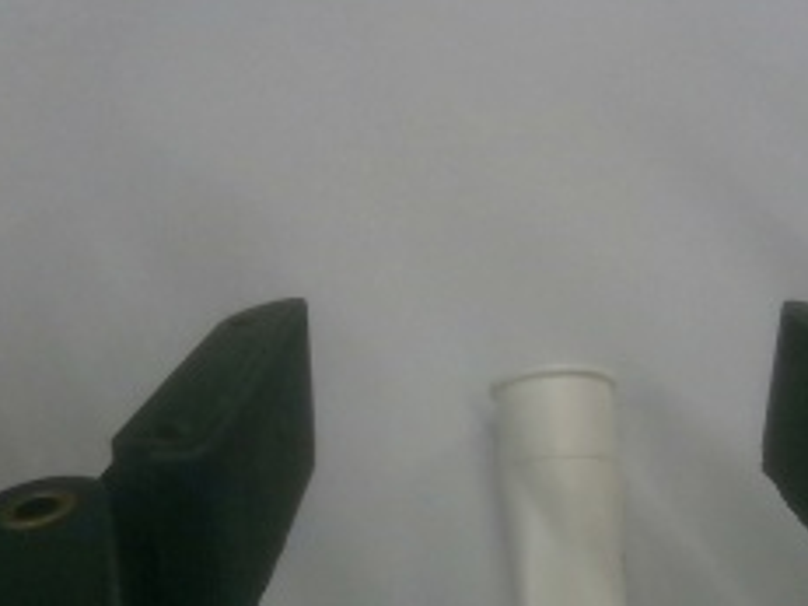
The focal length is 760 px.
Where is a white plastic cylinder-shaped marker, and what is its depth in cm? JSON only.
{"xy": [557, 401], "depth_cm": 14.8}
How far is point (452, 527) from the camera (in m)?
0.163
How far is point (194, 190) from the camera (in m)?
0.212
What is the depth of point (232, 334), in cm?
9.1
